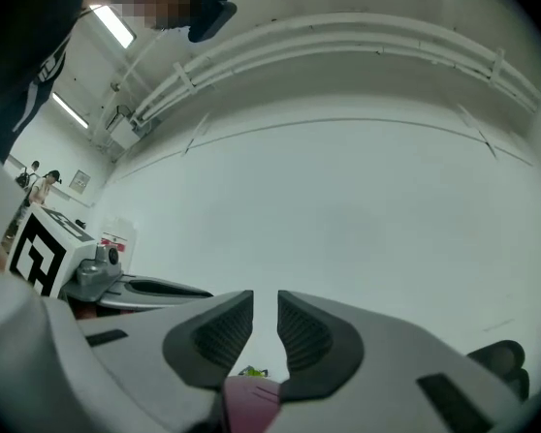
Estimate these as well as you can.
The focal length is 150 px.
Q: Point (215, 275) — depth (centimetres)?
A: 58.1
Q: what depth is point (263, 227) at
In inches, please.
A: 24.2
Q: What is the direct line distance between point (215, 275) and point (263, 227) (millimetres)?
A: 297
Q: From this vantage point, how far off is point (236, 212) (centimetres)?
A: 69.3
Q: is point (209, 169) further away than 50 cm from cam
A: yes
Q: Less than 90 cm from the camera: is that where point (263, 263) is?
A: yes
